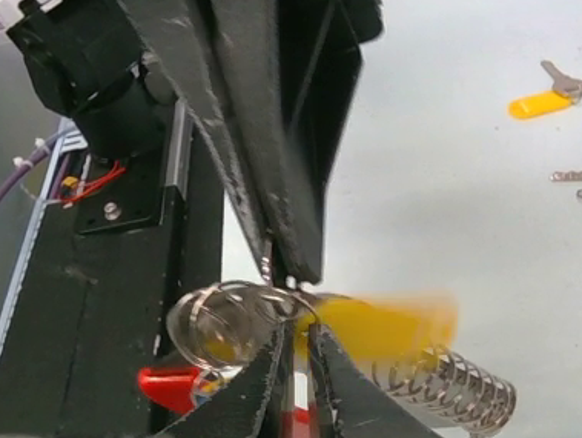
The estimated distance from the yellow-tagged key at [390, 326] to pixel [274, 172] is 2.2 inches.
The estimated distance from pixel [424, 205] to pixel [215, 19] is 12.0 inches.
The estimated distance from pixel [109, 251] to pixel [269, 249] is 13.3 inches.
The estimated distance from pixel [60, 341] to pixel [579, 128] is 15.8 inches.
